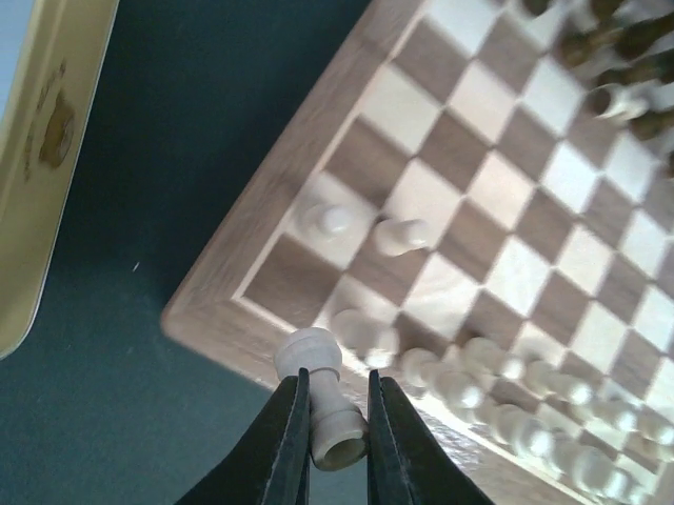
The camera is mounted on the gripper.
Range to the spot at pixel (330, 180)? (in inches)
The depth is 6.7 inches.
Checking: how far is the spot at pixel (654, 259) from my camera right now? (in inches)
I'd estimate 8.8 inches.
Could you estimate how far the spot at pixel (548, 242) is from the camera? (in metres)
Around 0.203 metres.
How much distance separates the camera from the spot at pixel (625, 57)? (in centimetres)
It's roughly 21.7 centimetres from the lens.
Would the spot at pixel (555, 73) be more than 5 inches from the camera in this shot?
Yes.
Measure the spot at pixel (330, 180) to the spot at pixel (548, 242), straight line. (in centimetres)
~11.5 centimetres
